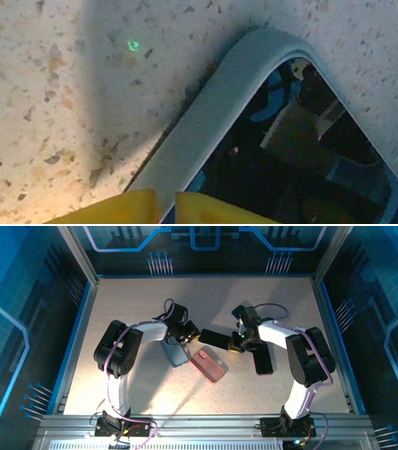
Measured left/right from the fingertips, the phone seen at (300, 154) sits 3.6 cm right.
Along the gripper's pointing direction, the phone seen at (300, 154) lies ahead of the fingertips by 2.8 cm.
